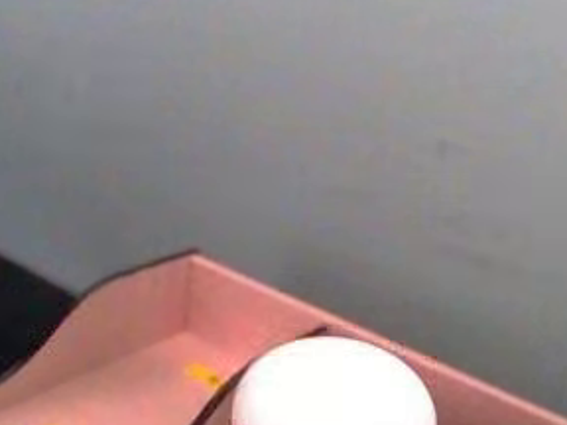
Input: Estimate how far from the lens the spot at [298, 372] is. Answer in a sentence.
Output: The spot at [298, 372] appears at a camera distance of 12.5 centimeters.
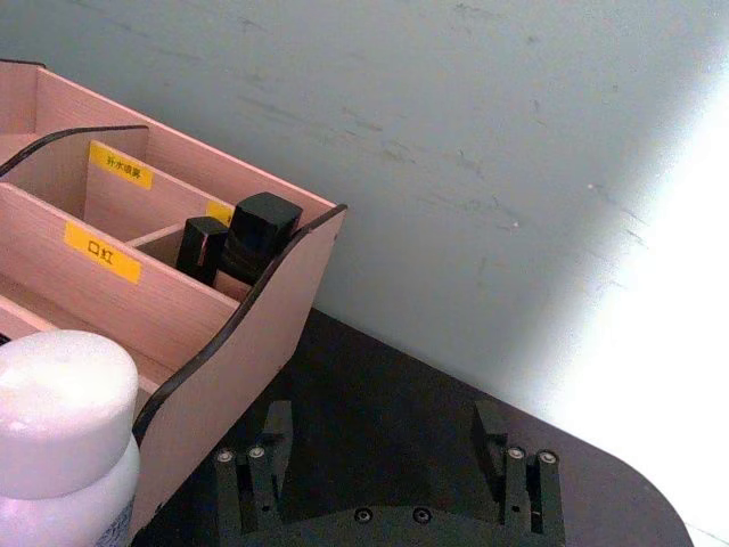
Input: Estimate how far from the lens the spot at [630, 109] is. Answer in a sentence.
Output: The spot at [630, 109] appears at a camera distance of 32.7 centimeters.
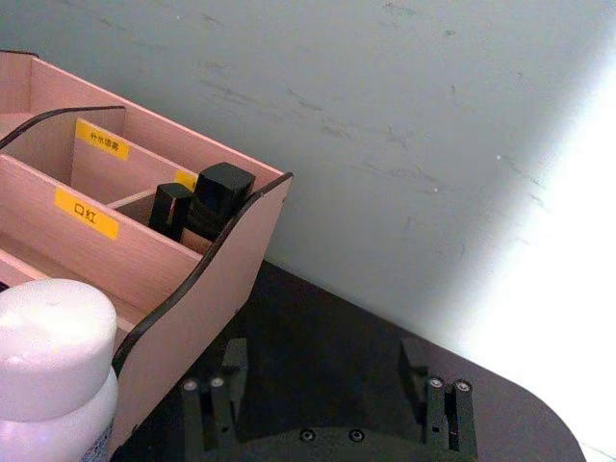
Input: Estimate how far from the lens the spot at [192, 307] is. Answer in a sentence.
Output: The spot at [192, 307] appears at a camera distance of 22.6 centimeters.
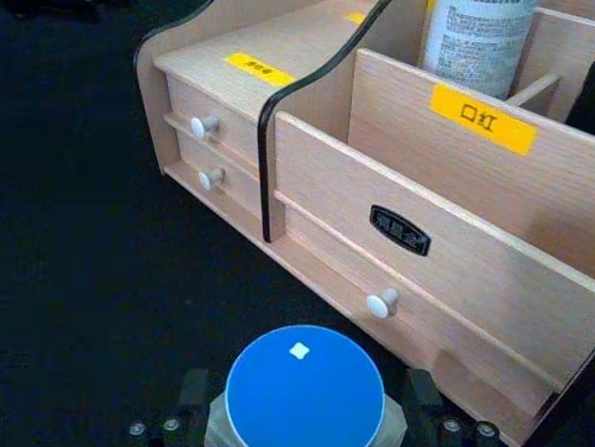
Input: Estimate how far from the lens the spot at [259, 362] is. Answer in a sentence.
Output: The spot at [259, 362] appears at a camera distance of 17.0 centimeters.
